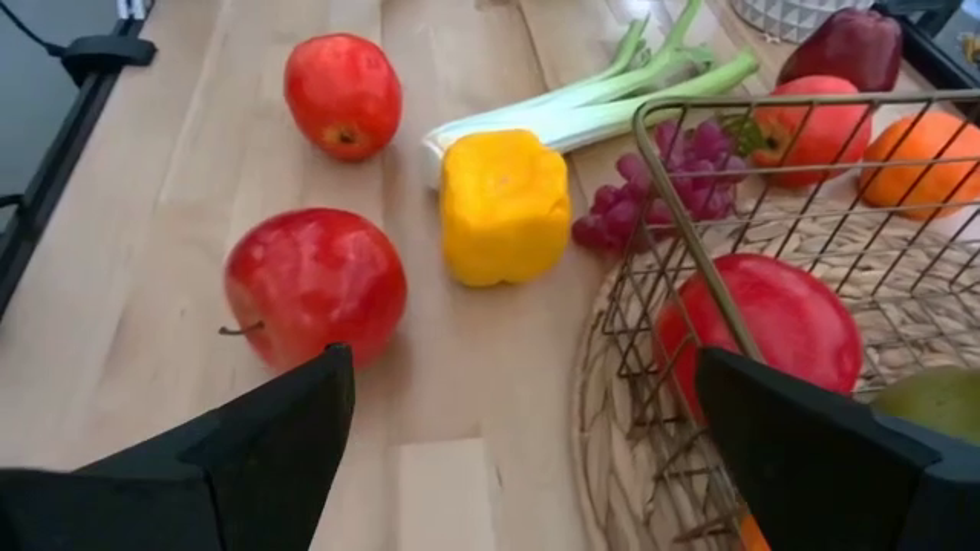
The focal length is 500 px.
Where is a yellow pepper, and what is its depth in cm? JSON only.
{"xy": [506, 204], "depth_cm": 23.9}
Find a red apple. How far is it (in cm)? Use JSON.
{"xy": [314, 274], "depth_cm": 20.9}
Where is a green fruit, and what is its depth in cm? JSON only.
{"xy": [934, 398], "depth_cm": 20.6}
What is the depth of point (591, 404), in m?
0.249
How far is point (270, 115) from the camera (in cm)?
36.2
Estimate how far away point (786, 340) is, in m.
0.191
